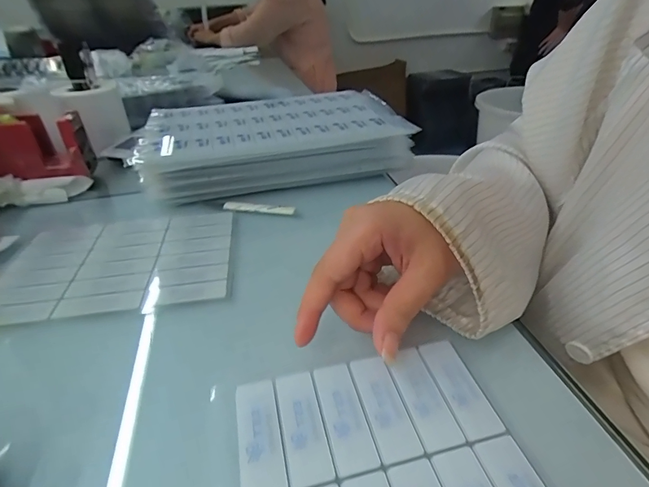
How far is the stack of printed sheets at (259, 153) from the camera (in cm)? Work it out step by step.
Endpoints: (132, 160), (419, 131)
True span: about 36.2 cm
Span in the image = sqrt((419 - 132)^2 + (160 - 131)^2) = 288 px
Focal length: about 390 px
Depth = focal length * true span / span in the image = 390 * 36.2 / 288 = 49.0 cm
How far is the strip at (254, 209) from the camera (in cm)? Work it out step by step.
Endpoints: (223, 205), (295, 211)
True span: about 7.3 cm
Span in the image = sqrt((295 - 223)^2 + (211 - 205)^2) = 72 px
Depth = focal length * true span / span in the image = 390 * 7.3 / 72 = 39.5 cm
